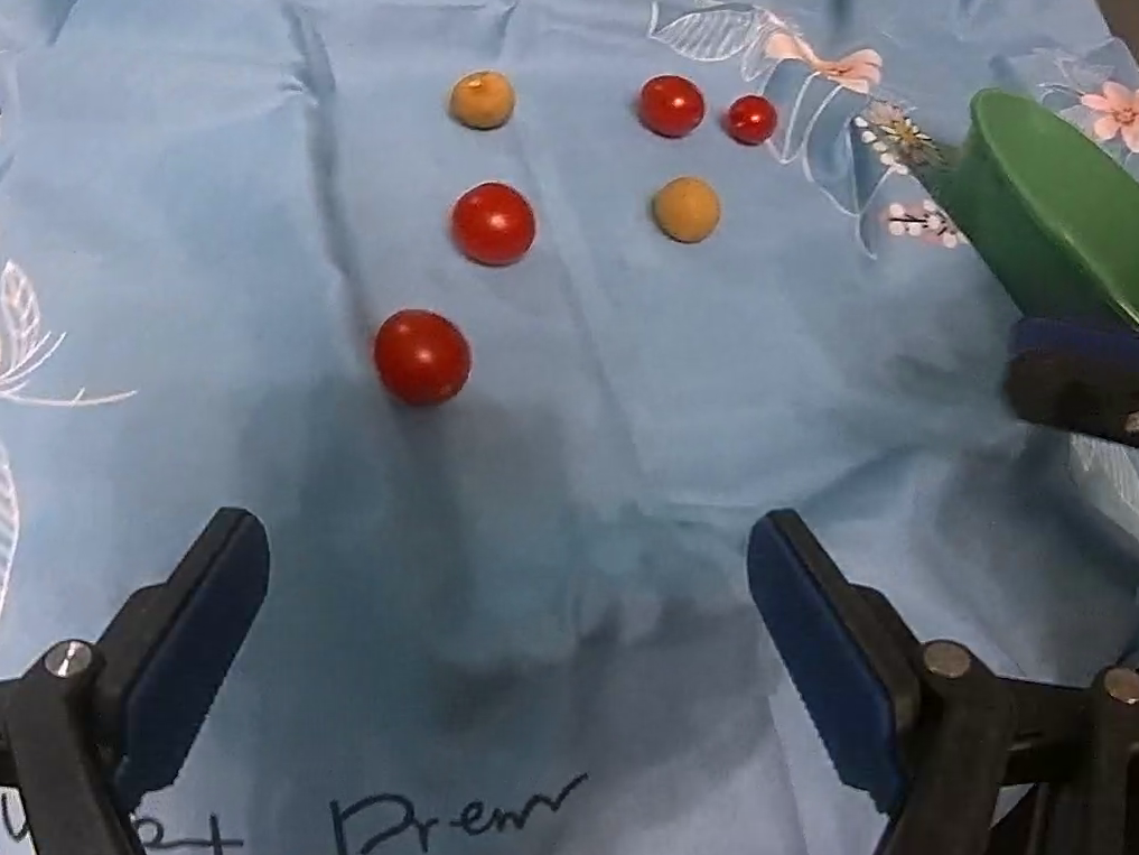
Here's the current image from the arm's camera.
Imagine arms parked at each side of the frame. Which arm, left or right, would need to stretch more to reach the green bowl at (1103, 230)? Left
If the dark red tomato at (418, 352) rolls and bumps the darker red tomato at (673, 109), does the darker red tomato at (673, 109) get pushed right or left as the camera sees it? Right
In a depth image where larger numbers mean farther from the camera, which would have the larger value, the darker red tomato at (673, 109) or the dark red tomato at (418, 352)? The darker red tomato
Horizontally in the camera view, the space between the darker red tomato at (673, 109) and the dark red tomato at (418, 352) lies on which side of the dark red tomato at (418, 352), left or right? Right
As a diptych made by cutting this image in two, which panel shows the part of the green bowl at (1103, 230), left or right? Right
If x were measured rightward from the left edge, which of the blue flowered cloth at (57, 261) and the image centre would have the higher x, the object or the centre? The centre
